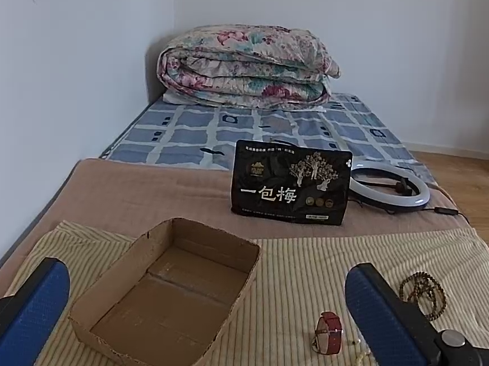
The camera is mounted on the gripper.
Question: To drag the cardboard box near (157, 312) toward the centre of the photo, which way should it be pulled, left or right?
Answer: Right

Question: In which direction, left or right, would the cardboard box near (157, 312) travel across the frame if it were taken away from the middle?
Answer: Left

